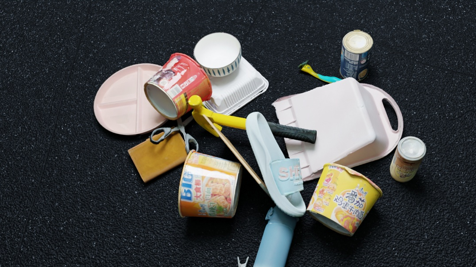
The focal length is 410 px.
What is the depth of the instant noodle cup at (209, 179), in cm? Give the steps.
Opposite edges: (193, 150), (193, 216)
Physical size ~ 14.5 cm
Size in pixels = 216 - 150 = 66 px
Depth = focal length * physical size / size in pixels = 410 * 14.5 / 66 = 90.1 cm
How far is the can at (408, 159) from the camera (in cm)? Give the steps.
Opposite edges: (417, 137), (396, 180)
Physical size ~ 10.5 cm
Size in pixels = sqrt((417 - 396)**2 + (180 - 137)**2) = 48 px
Depth = focal length * physical size / size in pixels = 410 * 10.5 / 48 = 89.7 cm
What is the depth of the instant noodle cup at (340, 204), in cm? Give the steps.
Opposite edges: (324, 164), (378, 198)
Physical size ~ 13.5 cm
Size in pixels = sqrt((378 - 324)**2 + (198 - 164)**2) = 64 px
Depth = focal length * physical size / size in pixels = 410 * 13.5 / 64 = 86.5 cm
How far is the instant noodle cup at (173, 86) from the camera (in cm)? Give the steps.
Opposite edges: (199, 66), (155, 110)
Physical size ~ 15.0 cm
Size in pixels = sqrt((199 - 155)**2 + (110 - 66)**2) = 62 px
Depth = focal length * physical size / size in pixels = 410 * 15.0 / 62 = 99.2 cm
